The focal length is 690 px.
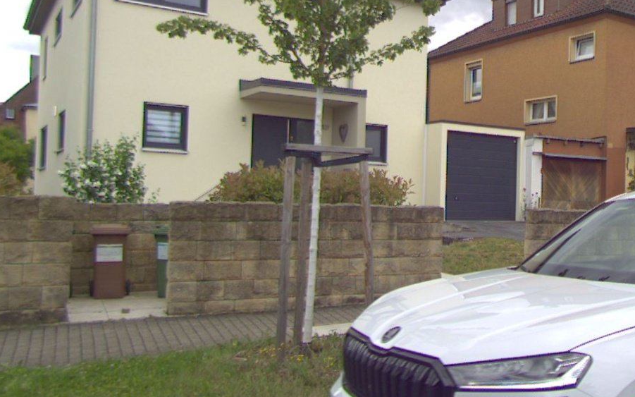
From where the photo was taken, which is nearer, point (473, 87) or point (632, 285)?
point (632, 285)

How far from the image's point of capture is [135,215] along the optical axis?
10.4 metres

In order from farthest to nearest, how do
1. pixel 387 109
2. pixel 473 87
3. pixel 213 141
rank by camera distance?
1. pixel 473 87
2. pixel 387 109
3. pixel 213 141

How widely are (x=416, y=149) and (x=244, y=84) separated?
17.2ft

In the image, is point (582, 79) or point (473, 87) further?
point (473, 87)

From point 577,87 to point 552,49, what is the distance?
181cm

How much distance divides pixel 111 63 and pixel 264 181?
8160 mm

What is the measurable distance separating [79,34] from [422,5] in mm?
11846

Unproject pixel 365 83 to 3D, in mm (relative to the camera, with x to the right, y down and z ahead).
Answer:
(1294, -2939, 18510)

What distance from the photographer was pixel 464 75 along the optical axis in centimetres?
2680

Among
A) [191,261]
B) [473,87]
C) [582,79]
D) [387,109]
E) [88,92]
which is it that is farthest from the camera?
[473,87]

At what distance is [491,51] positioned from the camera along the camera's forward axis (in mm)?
24939

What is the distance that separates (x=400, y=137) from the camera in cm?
1902

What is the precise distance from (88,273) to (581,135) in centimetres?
1495

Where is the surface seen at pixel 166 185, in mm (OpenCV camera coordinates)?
(-3261, -301, 16624)

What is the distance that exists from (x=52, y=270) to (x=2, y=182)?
7.29 feet

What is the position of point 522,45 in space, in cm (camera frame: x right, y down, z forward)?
(714, -518, 2340)

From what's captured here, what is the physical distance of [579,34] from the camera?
21997mm

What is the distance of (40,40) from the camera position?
25.2 meters

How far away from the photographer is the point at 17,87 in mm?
55270

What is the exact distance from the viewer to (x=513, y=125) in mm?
19664

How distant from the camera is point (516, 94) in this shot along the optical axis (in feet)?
77.6

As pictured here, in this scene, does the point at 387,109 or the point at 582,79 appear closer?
the point at 387,109
